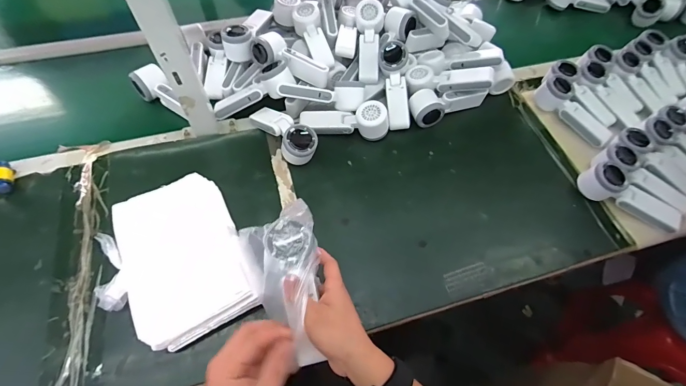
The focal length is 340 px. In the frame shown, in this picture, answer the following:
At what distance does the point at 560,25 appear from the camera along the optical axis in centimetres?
92.1

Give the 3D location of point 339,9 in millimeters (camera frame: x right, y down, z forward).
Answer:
(-6, -403, 746)

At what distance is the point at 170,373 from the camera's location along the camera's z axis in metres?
0.449

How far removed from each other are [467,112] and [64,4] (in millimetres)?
1801

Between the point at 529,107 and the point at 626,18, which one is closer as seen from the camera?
the point at 529,107

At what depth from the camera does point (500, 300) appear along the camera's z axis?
1.219m

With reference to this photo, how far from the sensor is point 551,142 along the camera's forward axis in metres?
0.666

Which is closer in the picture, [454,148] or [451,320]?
[454,148]

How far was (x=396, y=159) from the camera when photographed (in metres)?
0.634

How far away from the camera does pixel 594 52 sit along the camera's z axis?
720 mm

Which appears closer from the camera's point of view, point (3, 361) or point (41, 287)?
point (3, 361)

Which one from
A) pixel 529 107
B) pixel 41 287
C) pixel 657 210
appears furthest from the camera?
pixel 529 107

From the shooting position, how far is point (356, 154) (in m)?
0.637

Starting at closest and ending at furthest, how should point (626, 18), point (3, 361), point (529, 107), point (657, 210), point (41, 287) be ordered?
point (3, 361)
point (41, 287)
point (657, 210)
point (529, 107)
point (626, 18)

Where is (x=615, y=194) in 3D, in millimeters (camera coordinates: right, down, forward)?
(458, 2, 565)

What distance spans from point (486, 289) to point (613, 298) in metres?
1.014

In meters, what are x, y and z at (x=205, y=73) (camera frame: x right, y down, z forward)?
(-0.285, -0.247, 0.709)

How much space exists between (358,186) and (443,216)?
156 millimetres

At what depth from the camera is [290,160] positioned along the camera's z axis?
0.607 metres

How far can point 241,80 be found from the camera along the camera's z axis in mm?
681

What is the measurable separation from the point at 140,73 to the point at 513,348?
1270 mm

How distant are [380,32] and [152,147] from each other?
0.499m

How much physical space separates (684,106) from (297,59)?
768mm
